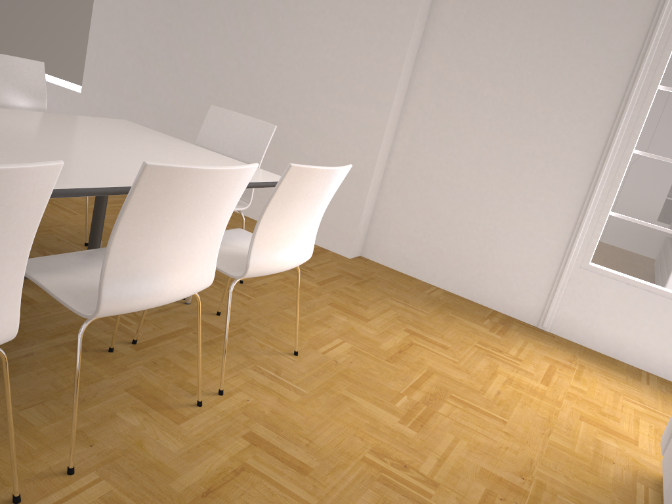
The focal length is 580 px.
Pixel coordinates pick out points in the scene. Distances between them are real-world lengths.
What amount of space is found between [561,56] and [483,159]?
0.82m

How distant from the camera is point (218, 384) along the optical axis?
2.29m

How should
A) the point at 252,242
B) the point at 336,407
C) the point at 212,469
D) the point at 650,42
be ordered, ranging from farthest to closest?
the point at 650,42, the point at 336,407, the point at 252,242, the point at 212,469

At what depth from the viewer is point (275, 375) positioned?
248 centimetres

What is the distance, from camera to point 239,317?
293 centimetres

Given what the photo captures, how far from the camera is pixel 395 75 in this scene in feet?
13.5

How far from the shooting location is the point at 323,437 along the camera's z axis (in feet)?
7.00

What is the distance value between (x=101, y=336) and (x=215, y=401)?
2.00 feet

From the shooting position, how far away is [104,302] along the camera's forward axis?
1576 mm

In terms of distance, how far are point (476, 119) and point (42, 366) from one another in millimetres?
3111

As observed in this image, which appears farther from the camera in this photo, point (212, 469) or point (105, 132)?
point (105, 132)

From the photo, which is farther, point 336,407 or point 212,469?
point 336,407

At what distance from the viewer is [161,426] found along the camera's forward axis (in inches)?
77.0

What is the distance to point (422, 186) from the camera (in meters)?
4.30

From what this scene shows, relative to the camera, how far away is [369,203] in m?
4.40

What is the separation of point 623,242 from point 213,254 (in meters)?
2.90

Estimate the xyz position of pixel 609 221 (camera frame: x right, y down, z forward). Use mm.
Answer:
(1775, -119, 3778)

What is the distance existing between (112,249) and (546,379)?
2511 millimetres

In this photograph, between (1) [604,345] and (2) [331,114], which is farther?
(2) [331,114]

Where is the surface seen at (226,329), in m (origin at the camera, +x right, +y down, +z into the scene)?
(-0.41, 0.34, 2.20)

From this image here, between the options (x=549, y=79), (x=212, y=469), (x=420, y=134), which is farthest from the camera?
(x=420, y=134)

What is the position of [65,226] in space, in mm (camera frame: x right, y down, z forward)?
(-1646, -80, 3539)

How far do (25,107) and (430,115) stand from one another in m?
2.61
